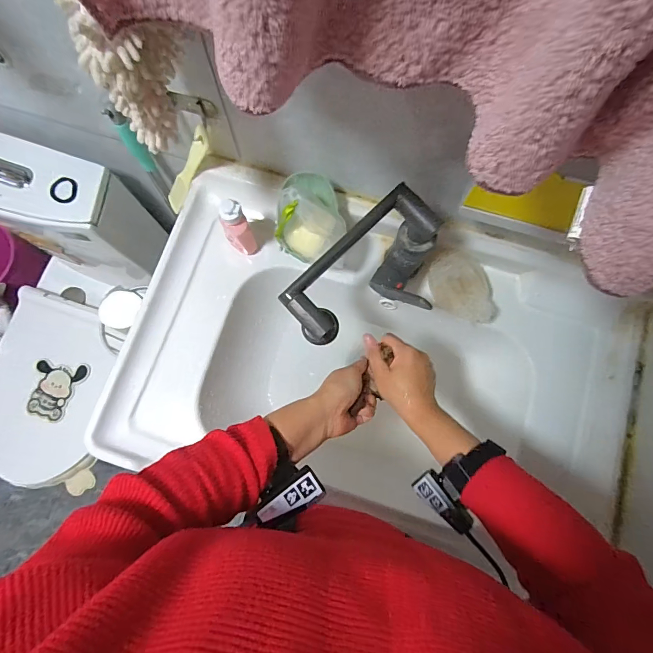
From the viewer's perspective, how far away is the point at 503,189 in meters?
0.22

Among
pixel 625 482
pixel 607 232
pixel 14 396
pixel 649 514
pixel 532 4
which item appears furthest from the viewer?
pixel 14 396

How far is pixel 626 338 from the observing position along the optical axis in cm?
56.4

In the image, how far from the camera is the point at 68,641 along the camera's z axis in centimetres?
16.8

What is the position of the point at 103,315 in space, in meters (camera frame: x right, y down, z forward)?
(-0.384, -0.019, 0.637)

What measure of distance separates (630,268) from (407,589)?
23.2cm

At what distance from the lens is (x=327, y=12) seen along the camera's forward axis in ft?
0.65

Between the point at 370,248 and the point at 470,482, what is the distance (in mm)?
368

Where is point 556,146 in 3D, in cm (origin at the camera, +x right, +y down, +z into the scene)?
(11.2, -8.7, 18.8)

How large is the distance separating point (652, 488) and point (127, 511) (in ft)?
1.94

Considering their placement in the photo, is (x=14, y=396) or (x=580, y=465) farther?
(x=14, y=396)

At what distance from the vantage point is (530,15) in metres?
0.18

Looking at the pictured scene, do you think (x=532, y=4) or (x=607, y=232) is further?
(x=607, y=232)

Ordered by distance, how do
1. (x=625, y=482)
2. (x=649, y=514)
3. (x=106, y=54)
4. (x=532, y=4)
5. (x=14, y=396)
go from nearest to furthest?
(x=532, y=4)
(x=106, y=54)
(x=649, y=514)
(x=625, y=482)
(x=14, y=396)

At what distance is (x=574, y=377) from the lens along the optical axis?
56.7cm

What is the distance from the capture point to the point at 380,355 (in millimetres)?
471

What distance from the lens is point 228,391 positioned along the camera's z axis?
59.6 cm

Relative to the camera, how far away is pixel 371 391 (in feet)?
1.55

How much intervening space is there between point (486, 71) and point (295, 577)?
0.32m

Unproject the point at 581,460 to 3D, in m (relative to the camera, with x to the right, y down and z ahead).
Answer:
(0.359, 0.189, 0.535)

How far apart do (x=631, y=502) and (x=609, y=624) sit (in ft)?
0.99

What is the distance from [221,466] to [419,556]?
18.1cm
